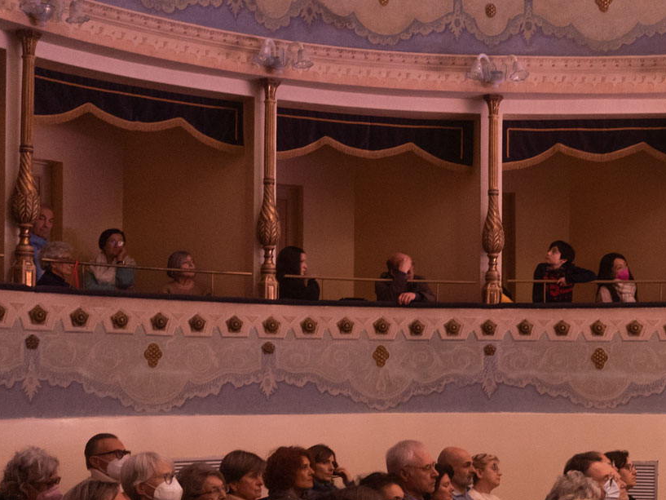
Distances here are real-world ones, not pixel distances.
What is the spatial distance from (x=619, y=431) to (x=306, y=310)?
2682mm

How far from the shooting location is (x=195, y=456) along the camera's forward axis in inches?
342

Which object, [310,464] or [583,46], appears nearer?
[310,464]

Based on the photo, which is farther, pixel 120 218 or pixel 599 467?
pixel 120 218

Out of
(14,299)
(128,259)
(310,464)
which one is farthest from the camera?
(128,259)

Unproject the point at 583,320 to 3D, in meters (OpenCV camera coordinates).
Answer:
(2.04, 0.57, 9.73)

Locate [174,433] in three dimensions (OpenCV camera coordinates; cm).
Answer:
(-112, 131, 867)

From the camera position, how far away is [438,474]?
244 inches

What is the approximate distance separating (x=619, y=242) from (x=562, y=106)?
1.85m

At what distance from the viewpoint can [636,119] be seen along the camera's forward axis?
1043 cm

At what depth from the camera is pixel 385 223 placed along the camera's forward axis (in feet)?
38.7

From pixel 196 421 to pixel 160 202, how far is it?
2.54 metres

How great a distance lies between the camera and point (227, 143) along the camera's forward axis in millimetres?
10128

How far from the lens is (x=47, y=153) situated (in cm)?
1034

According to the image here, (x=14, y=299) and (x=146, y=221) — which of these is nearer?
(x=14, y=299)

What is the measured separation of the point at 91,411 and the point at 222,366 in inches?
44.5

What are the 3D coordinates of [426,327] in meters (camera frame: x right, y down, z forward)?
(0.76, 0.63, 9.78)

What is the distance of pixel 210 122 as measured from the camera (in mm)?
10045

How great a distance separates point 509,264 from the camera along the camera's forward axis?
1221 cm

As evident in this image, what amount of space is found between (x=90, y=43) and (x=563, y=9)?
155 inches

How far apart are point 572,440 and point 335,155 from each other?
13.0 ft

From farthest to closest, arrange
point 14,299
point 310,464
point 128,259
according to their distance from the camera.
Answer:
point 128,259 > point 14,299 > point 310,464

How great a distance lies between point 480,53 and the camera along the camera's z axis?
10333 millimetres
